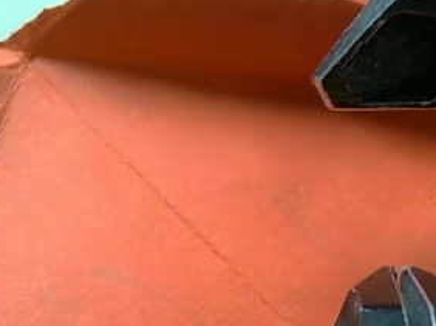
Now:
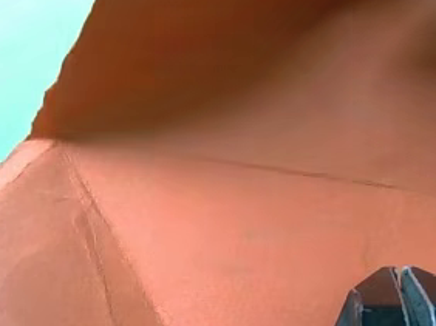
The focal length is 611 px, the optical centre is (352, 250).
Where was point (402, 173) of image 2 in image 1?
out of view
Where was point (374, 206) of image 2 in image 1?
out of view
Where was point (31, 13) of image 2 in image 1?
out of view
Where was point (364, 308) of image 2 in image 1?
on the gripper
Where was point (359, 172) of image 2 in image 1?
out of view
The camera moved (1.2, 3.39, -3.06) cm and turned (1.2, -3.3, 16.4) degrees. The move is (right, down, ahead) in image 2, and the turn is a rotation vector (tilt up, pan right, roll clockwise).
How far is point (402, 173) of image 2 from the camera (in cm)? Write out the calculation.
Match in image 1: out of view, so can't triangulate
Estimated depth ≈ 12.2 cm
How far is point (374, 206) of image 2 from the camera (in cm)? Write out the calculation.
Match in image 1: out of view, so can't triangulate
Estimated depth ≈ 11.6 cm
